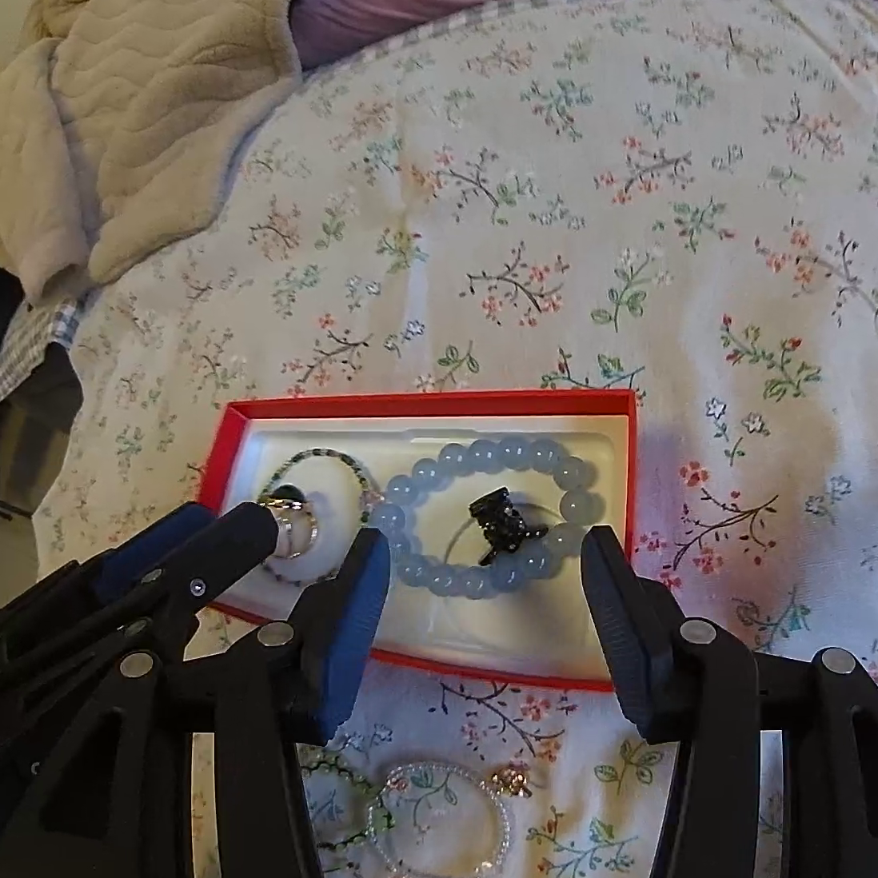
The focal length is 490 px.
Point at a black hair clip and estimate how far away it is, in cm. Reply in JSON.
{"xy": [504, 528], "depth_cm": 15.5}
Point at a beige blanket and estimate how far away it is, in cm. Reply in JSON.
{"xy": [157, 51], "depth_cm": 41.4}
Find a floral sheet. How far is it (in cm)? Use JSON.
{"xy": [837, 235], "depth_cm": 19.4}
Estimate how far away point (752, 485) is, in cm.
17.4
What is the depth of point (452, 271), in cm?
26.5
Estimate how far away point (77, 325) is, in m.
0.512
